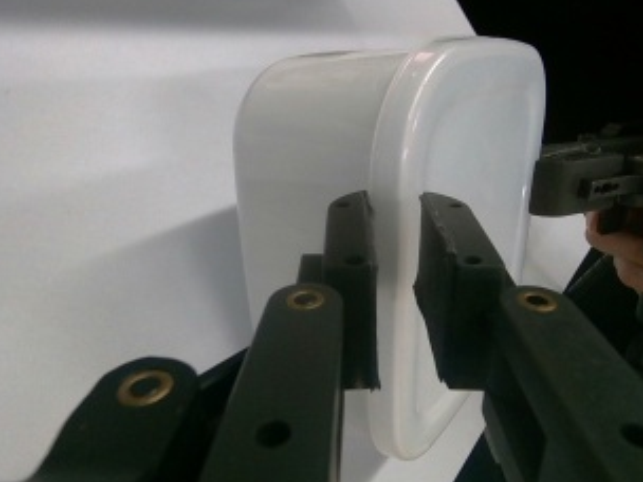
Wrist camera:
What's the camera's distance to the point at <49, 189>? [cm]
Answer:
About 16.0 cm.
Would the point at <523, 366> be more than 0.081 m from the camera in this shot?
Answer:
No.
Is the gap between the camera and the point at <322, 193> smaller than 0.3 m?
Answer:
Yes.
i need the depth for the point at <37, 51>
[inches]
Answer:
About 7.0 in.
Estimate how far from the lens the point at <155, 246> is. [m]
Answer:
About 0.174 m.
